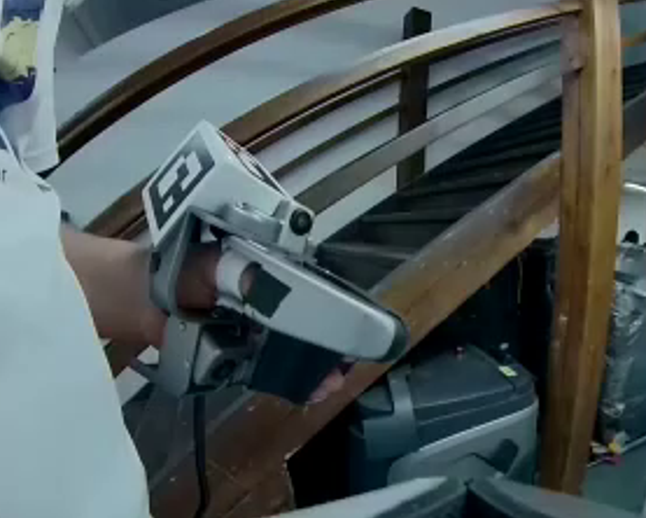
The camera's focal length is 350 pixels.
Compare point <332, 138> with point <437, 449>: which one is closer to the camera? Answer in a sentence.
I'd say point <437, 449>.
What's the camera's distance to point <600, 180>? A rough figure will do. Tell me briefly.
Close to 84 centimetres.
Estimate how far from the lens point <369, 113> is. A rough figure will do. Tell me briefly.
Close to 216 centimetres.
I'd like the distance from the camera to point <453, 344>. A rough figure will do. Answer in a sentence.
The camera is 111 centimetres from point <453, 344>.
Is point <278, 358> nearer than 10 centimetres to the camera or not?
No.
